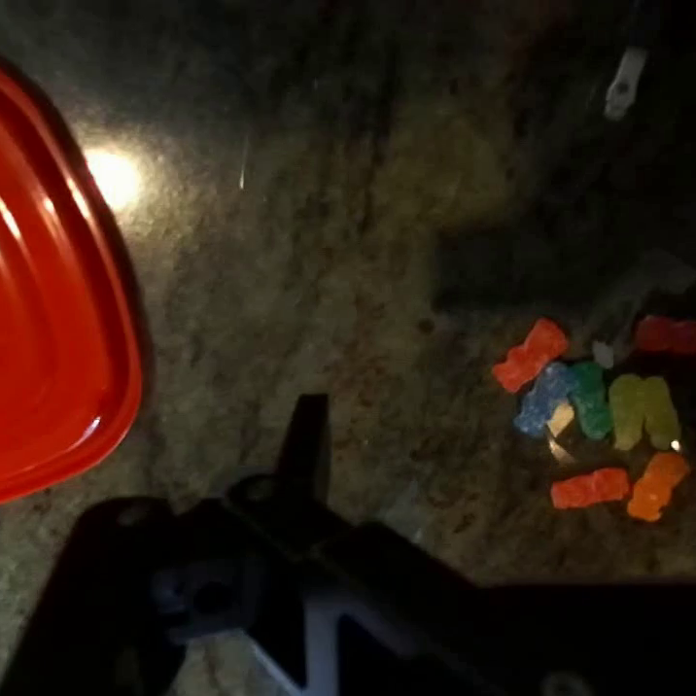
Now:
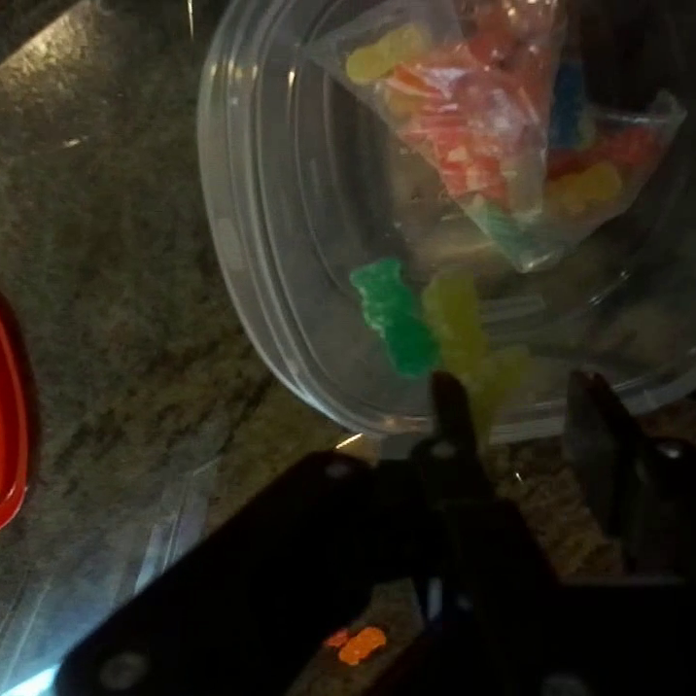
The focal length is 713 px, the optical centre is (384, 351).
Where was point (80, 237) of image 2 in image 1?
out of view
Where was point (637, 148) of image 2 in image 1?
out of view
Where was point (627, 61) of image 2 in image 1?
out of view
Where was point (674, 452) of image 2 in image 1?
on the gripper
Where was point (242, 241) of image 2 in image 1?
out of view
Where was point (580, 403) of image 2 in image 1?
on the gripper
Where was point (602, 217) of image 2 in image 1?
out of view
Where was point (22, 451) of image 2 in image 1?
[122, 301]
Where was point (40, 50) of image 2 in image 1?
out of view
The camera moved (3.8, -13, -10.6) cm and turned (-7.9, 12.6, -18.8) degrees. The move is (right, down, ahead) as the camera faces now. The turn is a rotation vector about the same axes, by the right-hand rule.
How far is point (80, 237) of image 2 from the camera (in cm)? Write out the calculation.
Match in image 1: out of view, so can't triangulate
Estimated depth ≈ 28.0 cm
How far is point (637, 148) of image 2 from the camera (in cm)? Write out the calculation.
Match in image 1: out of view, so can't triangulate
Estimated depth ≈ 24.7 cm
